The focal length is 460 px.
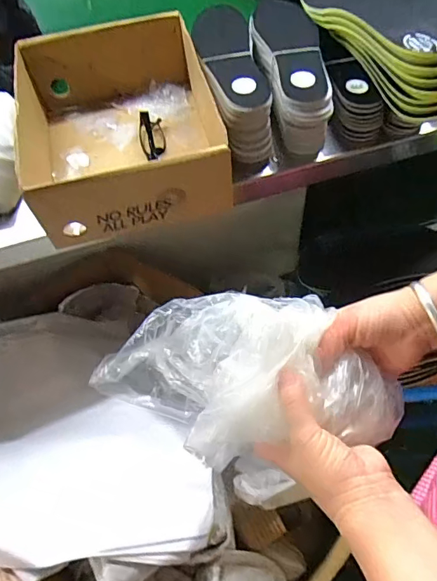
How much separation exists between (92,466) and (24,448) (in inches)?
4.16

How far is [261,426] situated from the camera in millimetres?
346

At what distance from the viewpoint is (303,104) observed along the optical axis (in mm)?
513

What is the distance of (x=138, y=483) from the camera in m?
0.618

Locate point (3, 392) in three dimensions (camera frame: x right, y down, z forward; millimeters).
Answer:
(-327, 156, 697)

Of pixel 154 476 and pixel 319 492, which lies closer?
pixel 319 492

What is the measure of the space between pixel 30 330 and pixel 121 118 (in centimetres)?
35.9

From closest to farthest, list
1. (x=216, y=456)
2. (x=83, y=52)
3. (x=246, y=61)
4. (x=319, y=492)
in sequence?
(x=319, y=492) < (x=216, y=456) < (x=246, y=61) < (x=83, y=52)

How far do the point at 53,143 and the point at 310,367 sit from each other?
474 millimetres

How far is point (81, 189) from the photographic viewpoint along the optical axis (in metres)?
0.461

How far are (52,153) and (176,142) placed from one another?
0.159 metres

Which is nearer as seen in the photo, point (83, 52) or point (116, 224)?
point (116, 224)

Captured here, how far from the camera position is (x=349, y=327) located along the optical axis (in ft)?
1.185

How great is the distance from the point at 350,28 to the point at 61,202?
38.7cm

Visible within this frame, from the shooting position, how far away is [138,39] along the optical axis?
0.600 metres

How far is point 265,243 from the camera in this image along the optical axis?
97.2cm

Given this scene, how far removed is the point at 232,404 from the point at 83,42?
0.516 m

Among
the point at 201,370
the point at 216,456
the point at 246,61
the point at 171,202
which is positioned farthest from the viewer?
the point at 246,61

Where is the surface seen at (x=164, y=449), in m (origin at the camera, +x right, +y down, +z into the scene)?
(-0.076, 0.225, 0.647)

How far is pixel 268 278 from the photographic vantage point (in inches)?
34.07

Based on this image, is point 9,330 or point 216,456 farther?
point 9,330

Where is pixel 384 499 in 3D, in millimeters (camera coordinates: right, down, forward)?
(109, 138, 300)

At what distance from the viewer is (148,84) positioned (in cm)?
65.1
